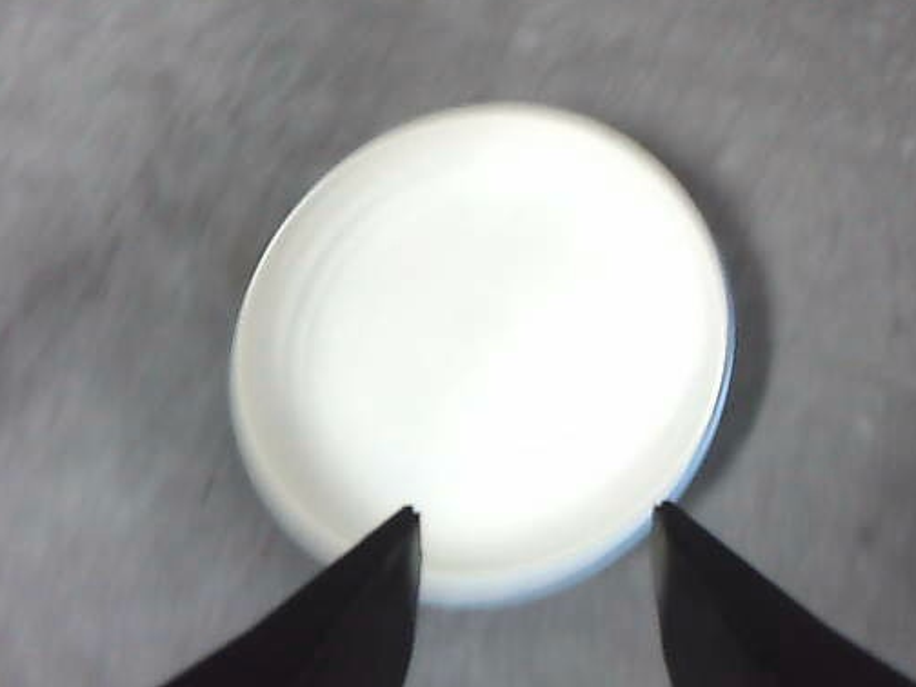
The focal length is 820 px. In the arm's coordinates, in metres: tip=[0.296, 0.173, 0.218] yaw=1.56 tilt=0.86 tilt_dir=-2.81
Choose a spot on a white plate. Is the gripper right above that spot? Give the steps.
White plate: pixel (480, 349)
Where the gripper would land: (732, 636)
Error right in the image ≈ -0.092 m
Error up in the image ≈ 0.115 m
Image right, in the arm's axes = (cos(yaw), sin(yaw)) = (cos(1.56), sin(1.56)) = (0.011, 1.000)
Image up, in the arm's axes = (-sin(yaw), cos(yaw)) = (-1.000, 0.011)
Move = error right × image right + error up × image up = -0.092 × (0.011, 1.000) + 0.115 × (-1.000, 0.011) = (-0.116, -0.091) m
Goal = tip + move = (0.296, 0.173) + (-0.116, -0.091) = (0.180, 0.082) m
Length of the move = √((-0.116)² + (-0.091)²) = 0.147 m
Lined up (within 0.02 m)? 0.147 ≥ 0.02, so no
